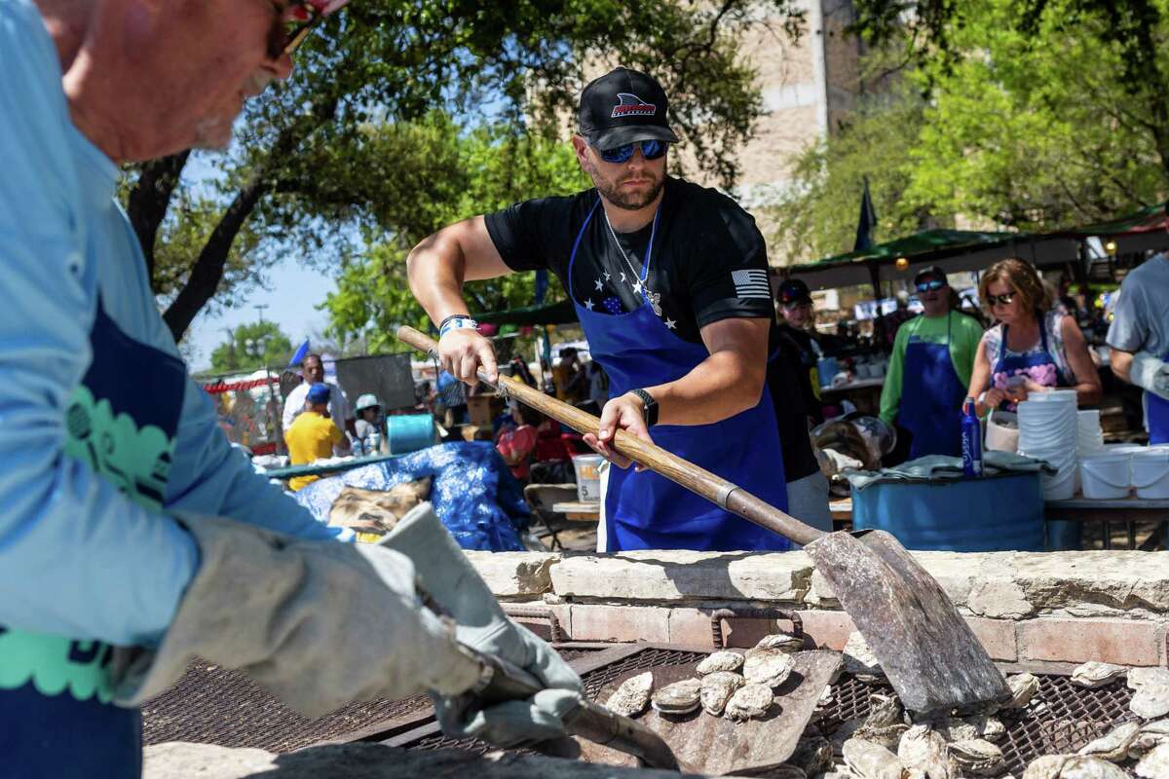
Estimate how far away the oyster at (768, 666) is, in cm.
251.0
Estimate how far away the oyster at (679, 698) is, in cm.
248.8
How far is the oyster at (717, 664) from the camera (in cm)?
264.6
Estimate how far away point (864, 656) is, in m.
2.686
